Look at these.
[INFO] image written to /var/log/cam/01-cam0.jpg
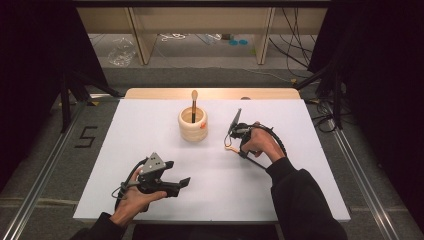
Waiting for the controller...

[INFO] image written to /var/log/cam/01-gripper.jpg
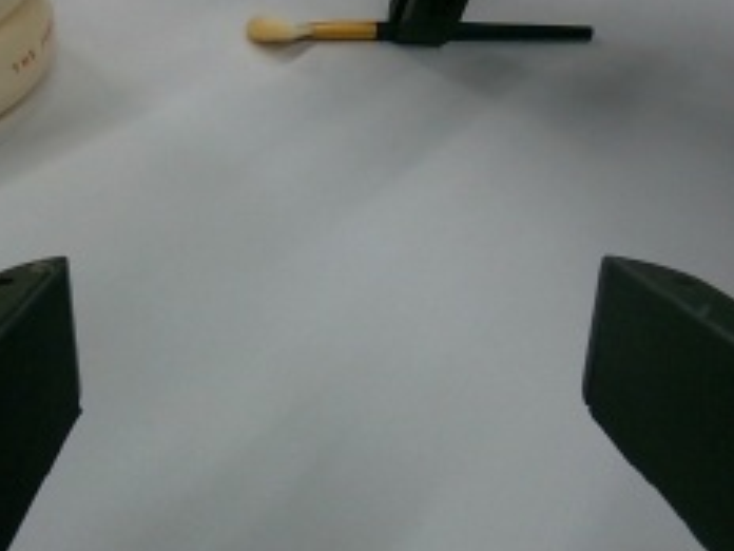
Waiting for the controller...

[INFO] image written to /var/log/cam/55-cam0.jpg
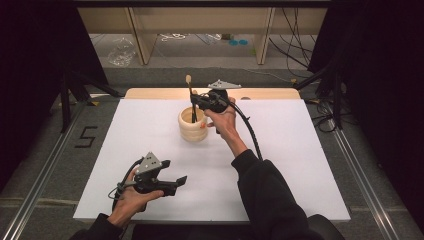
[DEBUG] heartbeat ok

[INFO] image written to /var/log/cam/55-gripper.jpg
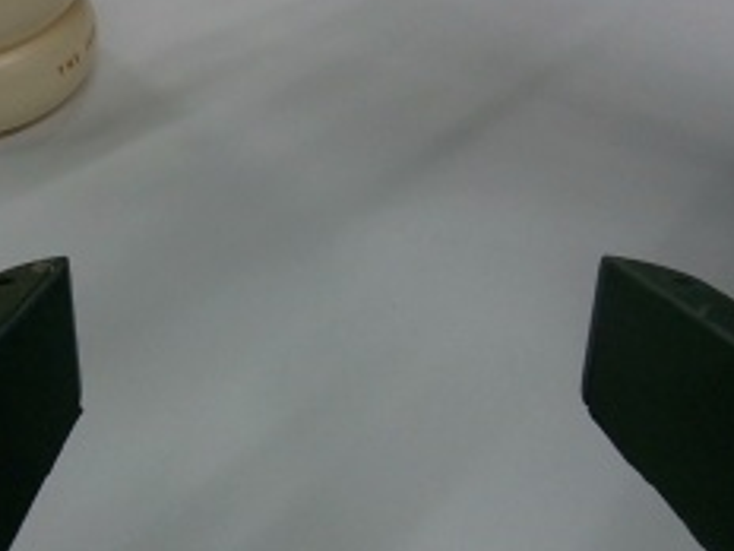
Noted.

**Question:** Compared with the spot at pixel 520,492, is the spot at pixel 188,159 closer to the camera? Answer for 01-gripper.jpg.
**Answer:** No

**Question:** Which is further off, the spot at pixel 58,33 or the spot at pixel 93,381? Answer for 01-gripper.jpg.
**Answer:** The spot at pixel 58,33

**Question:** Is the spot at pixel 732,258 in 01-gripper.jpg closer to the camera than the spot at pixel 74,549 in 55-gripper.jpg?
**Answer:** No

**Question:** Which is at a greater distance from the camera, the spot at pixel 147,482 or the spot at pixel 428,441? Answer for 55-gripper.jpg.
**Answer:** The spot at pixel 428,441

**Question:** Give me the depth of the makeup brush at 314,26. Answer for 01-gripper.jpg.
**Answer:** Around 29.4 cm

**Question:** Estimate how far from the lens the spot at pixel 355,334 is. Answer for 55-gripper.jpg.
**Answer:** Around 20.8 cm

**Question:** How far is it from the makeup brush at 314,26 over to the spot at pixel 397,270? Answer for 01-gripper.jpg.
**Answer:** Around 13.2 cm

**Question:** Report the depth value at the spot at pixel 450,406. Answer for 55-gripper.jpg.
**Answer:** Around 19.9 cm

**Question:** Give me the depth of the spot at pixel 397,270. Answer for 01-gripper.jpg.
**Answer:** Around 22.2 cm

